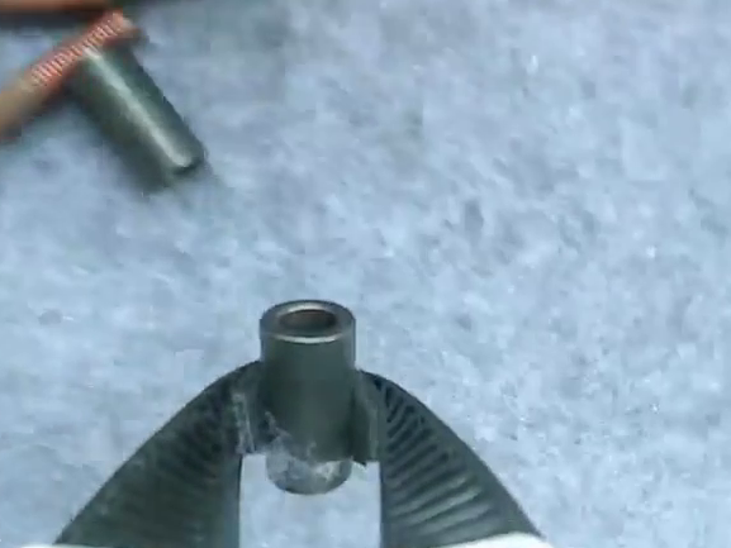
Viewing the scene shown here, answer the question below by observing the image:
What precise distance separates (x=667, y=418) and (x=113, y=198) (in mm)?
162

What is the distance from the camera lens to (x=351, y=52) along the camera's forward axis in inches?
5.74

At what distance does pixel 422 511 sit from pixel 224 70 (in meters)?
0.116

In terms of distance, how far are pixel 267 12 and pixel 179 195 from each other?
0.052 m

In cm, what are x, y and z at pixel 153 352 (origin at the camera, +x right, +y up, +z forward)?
(-5.8, -2.2, 15.9)

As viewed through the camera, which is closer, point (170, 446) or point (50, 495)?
point (170, 446)

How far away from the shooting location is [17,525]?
0.169 metres

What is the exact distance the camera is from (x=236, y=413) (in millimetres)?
109

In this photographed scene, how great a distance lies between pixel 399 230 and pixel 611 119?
0.061m

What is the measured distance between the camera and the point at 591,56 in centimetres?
14.4

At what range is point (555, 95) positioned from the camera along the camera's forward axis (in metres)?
0.145

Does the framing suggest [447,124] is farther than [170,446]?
Yes

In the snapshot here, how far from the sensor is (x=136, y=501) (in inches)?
3.35

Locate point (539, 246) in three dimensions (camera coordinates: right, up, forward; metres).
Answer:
(0.046, 0.007, 0.151)

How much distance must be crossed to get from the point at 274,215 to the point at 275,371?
0.056 meters

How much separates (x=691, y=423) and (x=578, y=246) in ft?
0.198

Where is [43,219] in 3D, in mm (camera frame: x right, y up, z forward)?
(-85, 14, 154)

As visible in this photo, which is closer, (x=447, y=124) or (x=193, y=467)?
(x=193, y=467)

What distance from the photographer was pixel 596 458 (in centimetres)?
16.1

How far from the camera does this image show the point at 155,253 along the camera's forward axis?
0.508 ft

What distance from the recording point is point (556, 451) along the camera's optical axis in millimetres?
161
